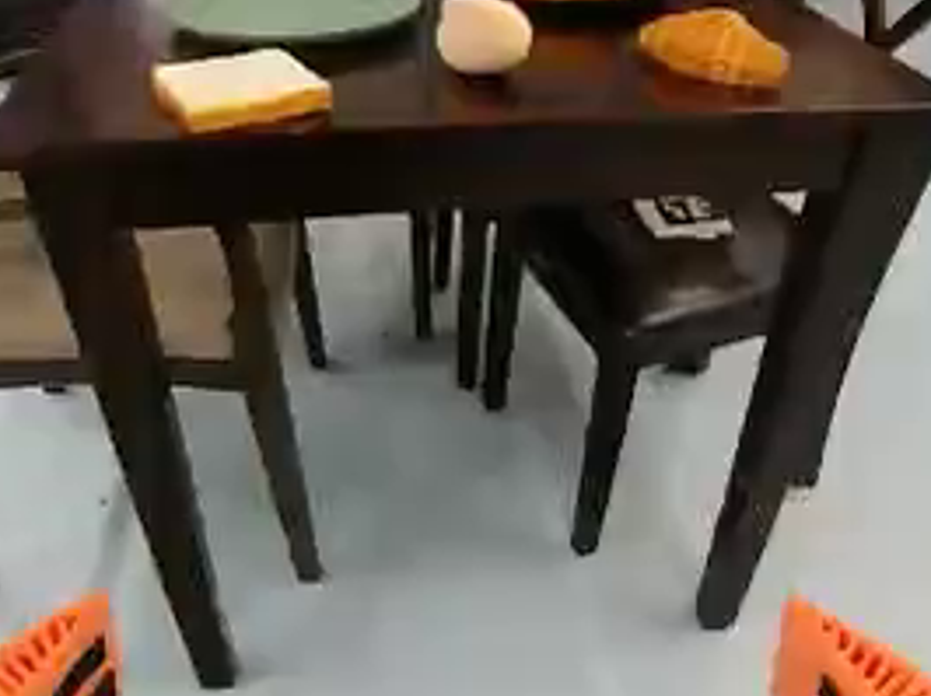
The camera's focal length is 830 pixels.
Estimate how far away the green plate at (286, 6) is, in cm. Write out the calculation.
True size ~ 24.5 cm
Endpoints: (166, 6), (418, 6)
Size in pixels = 418 - 166 = 252 px
Distance = focal length * true size / size in pixels = 830 * 24.5 / 252 = 80.7 cm
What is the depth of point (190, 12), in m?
0.795
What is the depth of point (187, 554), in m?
0.889
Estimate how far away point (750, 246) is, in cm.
110.7
